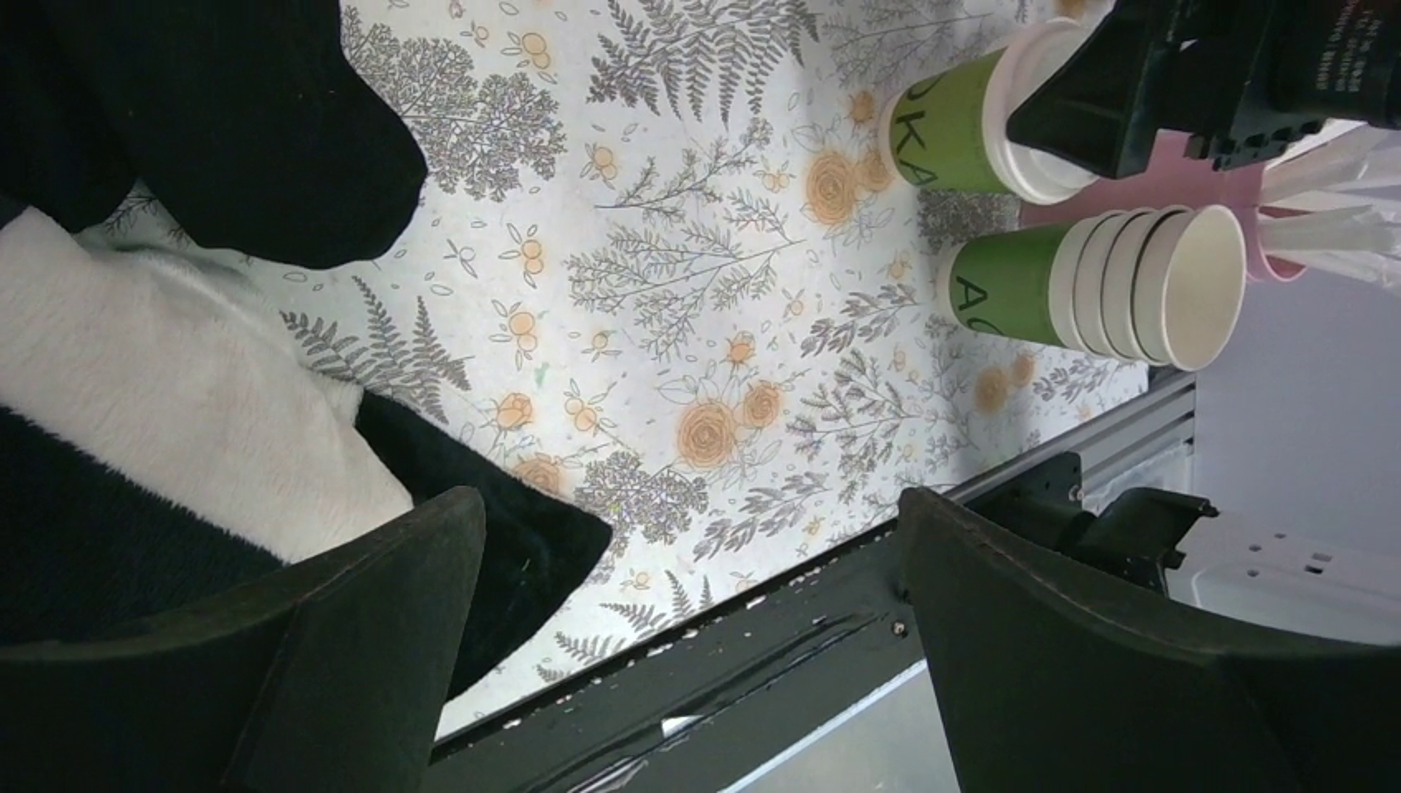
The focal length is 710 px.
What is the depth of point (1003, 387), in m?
0.56
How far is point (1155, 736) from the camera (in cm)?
6.6
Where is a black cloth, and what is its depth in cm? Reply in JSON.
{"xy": [202, 98], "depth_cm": 21.1}
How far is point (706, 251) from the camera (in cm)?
40.2
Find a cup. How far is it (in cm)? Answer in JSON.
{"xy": [1188, 281], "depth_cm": 39.5}
